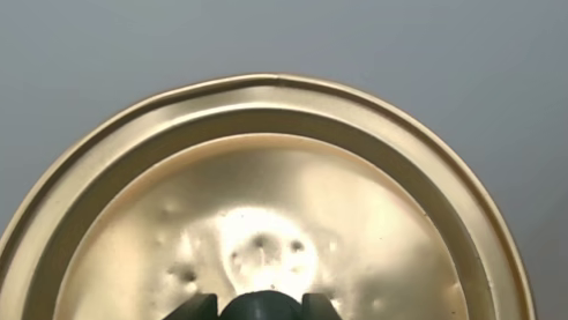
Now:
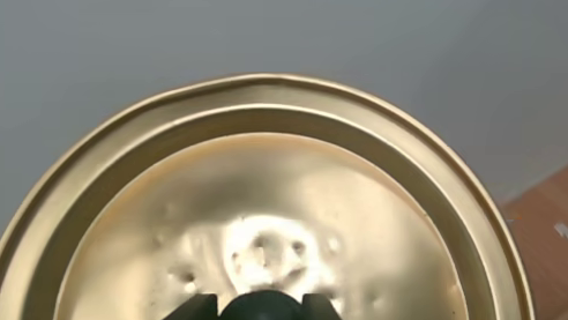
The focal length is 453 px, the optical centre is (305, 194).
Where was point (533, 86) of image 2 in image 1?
out of view
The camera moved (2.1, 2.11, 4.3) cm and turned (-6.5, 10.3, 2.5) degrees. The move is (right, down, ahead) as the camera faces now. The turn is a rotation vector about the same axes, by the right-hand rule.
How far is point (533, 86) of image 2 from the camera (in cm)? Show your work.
Same point in image 1: out of view, so can't triangulate
Depth ≈ 39.9 cm
